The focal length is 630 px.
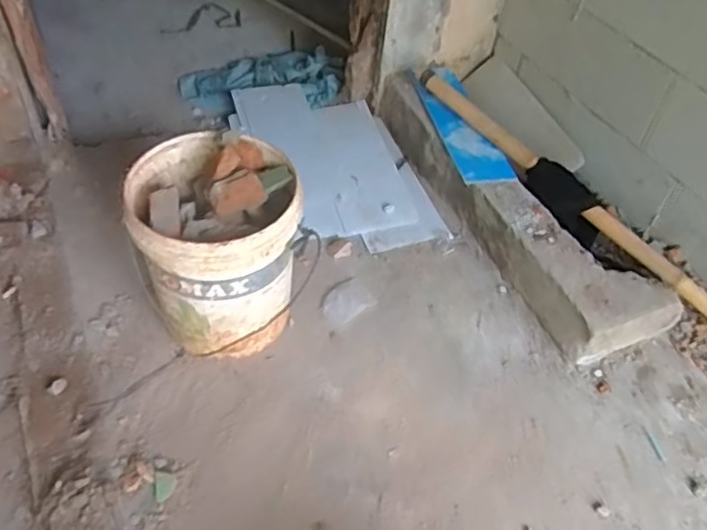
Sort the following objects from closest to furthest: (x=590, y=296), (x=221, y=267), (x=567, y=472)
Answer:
1. (x=221, y=267)
2. (x=567, y=472)
3. (x=590, y=296)

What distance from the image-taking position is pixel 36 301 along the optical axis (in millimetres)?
1350

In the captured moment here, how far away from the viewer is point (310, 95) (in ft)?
6.242

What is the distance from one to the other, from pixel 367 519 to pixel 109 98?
164.8cm

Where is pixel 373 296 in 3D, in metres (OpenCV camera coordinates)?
(0.045, 0.071, 1.416)

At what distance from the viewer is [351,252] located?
1505 millimetres

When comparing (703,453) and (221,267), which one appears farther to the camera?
(703,453)

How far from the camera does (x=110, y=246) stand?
1447 millimetres

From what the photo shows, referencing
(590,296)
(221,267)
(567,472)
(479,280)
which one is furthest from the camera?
(479,280)

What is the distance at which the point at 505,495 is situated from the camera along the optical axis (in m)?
1.128

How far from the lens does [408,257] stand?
1.499m

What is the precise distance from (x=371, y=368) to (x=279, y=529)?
36.2 cm

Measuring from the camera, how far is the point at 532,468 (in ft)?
3.805

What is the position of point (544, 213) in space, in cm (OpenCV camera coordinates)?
(44.3, -12.1, 146.1)

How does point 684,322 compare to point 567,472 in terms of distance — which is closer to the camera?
point 567,472

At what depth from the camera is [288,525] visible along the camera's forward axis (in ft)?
3.475

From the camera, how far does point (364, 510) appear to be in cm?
108.9

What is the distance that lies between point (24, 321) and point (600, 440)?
3.883 ft

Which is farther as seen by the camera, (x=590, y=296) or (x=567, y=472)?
(x=590, y=296)

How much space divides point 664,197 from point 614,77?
306 millimetres

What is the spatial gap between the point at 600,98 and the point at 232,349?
1072 millimetres

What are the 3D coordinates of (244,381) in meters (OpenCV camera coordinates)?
(-0.216, 0.231, 1.248)

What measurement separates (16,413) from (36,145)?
2.140 feet
